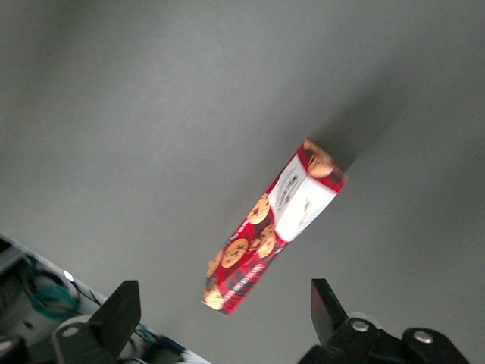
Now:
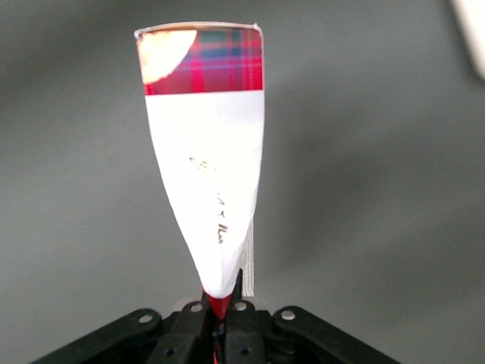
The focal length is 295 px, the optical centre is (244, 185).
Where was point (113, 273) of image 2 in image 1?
[254, 138]
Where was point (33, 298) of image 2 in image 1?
[182, 201]
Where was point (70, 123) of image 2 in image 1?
out of view
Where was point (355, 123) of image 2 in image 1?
out of view
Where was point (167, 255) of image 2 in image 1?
[307, 89]
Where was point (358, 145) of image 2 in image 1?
out of view
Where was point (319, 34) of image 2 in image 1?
out of view
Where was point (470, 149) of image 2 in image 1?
out of view
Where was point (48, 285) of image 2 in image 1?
[192, 181]
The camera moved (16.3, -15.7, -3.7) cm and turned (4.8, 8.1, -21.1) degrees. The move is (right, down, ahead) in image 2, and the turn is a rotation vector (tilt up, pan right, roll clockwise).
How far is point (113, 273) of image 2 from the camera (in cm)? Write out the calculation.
In image 1: (254, 138)
Lens distortion: small
Corrected for the turn = (254, 138) rotated by (-4.8, -8.1, 21.1) degrees = (225, 162)
Disparity in x = 225 - 113 = 112 px
Pixels from centre = 225 - 244 = -19 px
Depth = (focal length * move right - pixels from centre * move ahead) / disparity = (295 * 16.3 - (-19) * (-3.7)) / 112 = (4808.5 - 70.3) / 112 = 4738.2 / 112 = 42.3 cm
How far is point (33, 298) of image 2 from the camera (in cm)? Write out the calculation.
In image 1: (182, 201)
Lens distortion: small
Corrected for the turn = (182, 201) rotated by (-4.8, -8.1, 21.1) degrees = (131, 194)
Disparity in y = 194 - 298 = -104 px
Pixels from centre = 194 - 185 = 9 px
Depth = (focal length * move down - pixels from centre * move ahead) / disparity = (295 * (-15.7) - 9 * (-3.7)) / (-104) = (-4631.5 - (-33.3)) / (-104) = -4598.2 / (-104) = 44.2 cm
